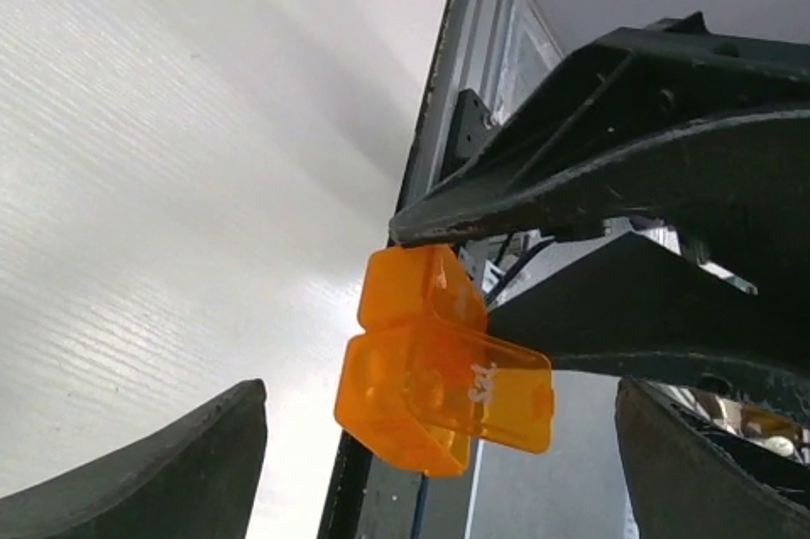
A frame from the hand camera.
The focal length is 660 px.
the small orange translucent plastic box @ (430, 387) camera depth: 16.6cm
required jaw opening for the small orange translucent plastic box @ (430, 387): 5.4cm
